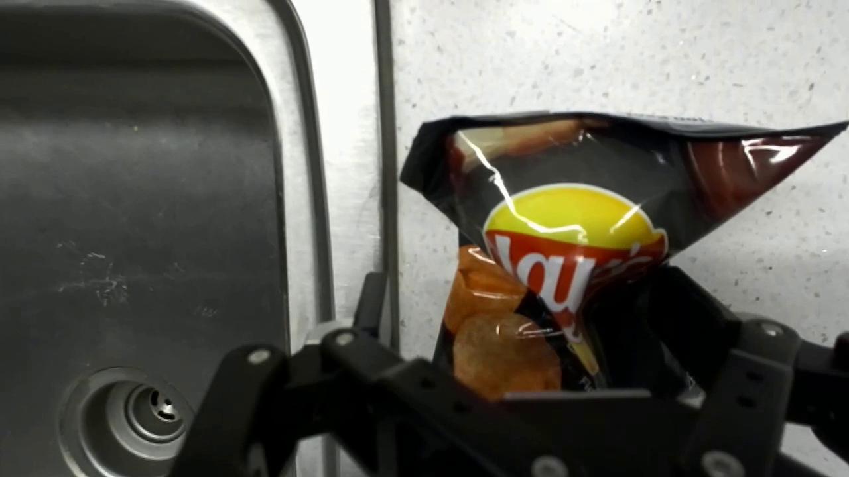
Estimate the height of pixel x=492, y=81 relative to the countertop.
Roughly 0.0 cm

